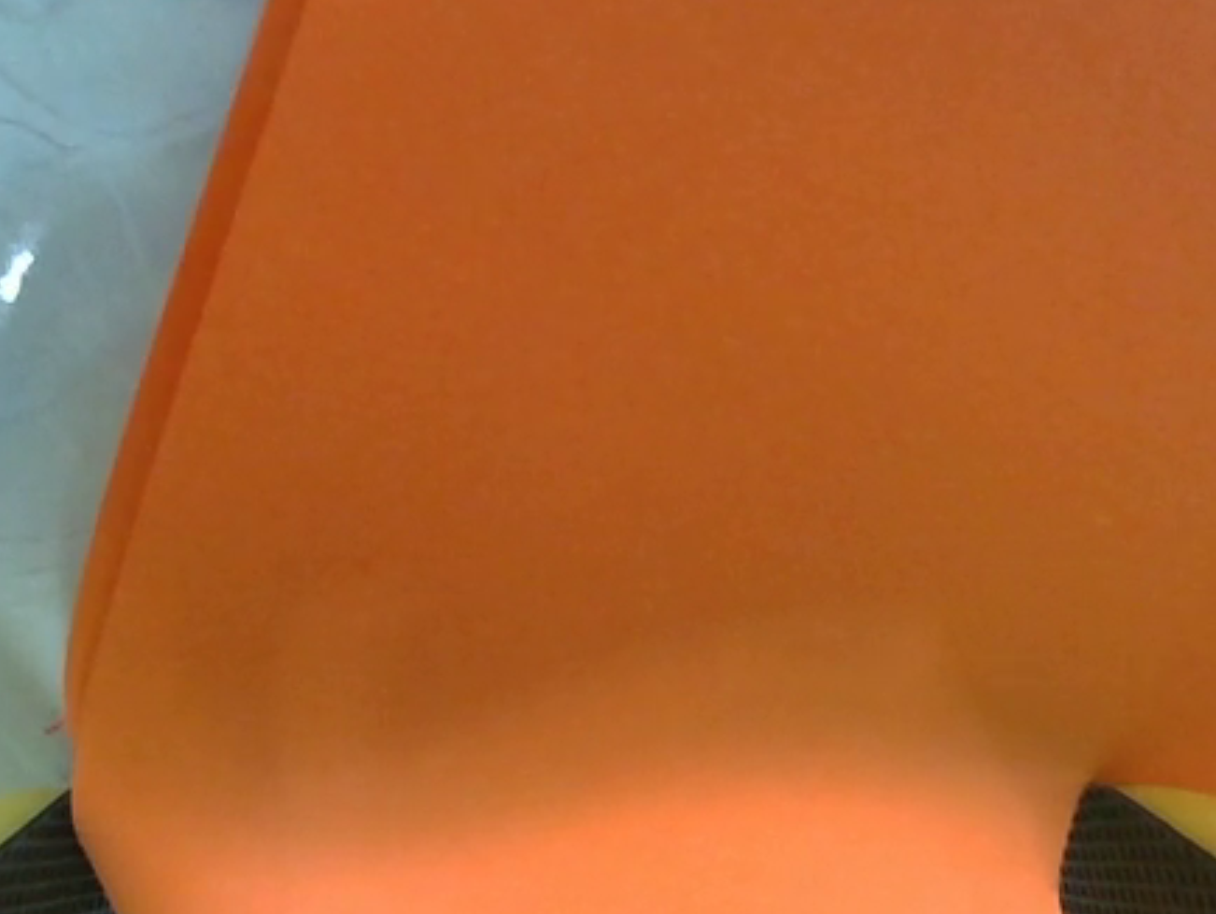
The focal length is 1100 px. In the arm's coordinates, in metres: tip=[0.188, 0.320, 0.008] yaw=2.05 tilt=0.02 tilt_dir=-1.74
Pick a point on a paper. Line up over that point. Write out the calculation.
Paper: pixel (813, 368)
Spot straight below the gripper: (592, 842)
Gap right in the image ≈ 0.015 m
Gap up in the image ≈ 0.044 m
Image right, in the arm's axes = (cos(yaw), sin(yaw)) = (cos(2.05), sin(2.05)) = (-0.461, 0.887)
Image up, in the arm's axes = (-sin(yaw), cos(yaw)) = (-0.887, -0.461)
Move = gap right × image right + gap up × image up = 0.015 × (-0.461, 0.887) + 0.044 × (-0.887, -0.461) = (-0.046, -0.007) m
New position = tip + move = (0.188, 0.320) + (-0.046, -0.007) = (0.142, 0.313) m
Length of the move = √((-0.046)² + (-0.007)²) = 0.047 m
Lined up before moving (within 0.02 m)? 0.047 ≥ 0.02, so no
